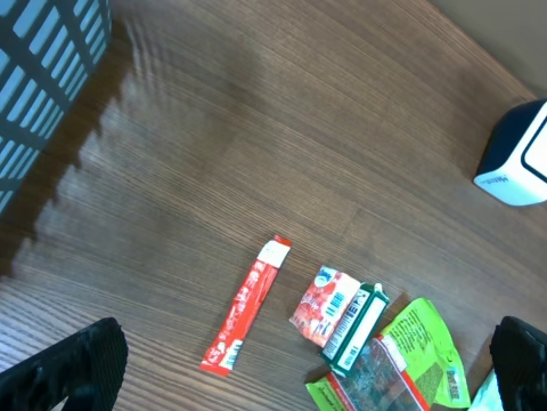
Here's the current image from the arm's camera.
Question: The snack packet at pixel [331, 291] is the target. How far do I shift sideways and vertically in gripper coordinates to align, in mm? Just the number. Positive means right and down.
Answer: (+20, +168)

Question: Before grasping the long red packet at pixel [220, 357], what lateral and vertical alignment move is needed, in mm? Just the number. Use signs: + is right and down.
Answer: (-91, +230)

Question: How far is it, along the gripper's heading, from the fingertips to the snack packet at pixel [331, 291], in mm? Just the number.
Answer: 225

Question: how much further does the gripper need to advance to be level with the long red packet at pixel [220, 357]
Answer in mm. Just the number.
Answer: 197

